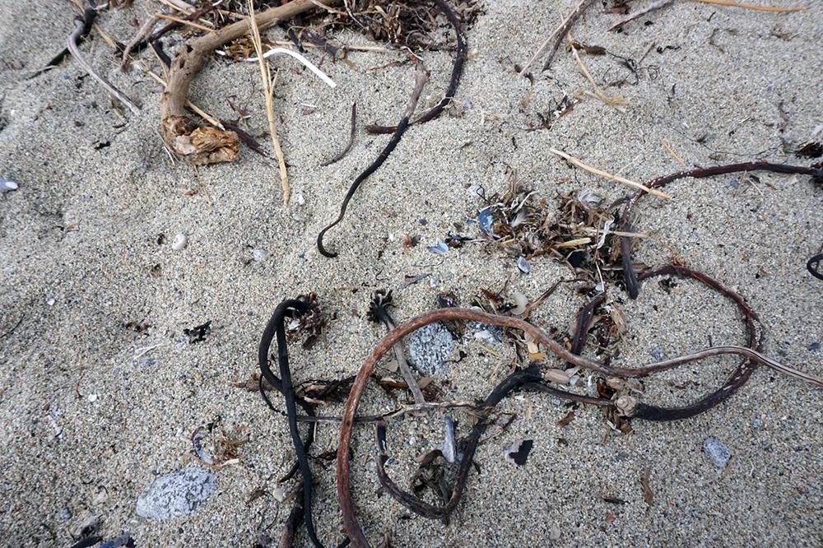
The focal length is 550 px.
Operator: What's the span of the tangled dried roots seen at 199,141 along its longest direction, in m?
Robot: That's around 0.074 m.
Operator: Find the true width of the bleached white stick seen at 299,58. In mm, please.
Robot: Somewhere near 6 mm.
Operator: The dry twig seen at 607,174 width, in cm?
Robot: Probably around 0.5 cm.
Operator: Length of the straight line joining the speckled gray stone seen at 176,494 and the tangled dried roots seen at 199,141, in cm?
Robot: About 30.4 cm, straight-line.
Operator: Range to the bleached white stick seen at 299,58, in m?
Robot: It's roughly 0.587 m from the lens.
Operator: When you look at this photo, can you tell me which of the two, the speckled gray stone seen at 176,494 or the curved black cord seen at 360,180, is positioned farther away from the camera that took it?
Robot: The curved black cord is deeper.
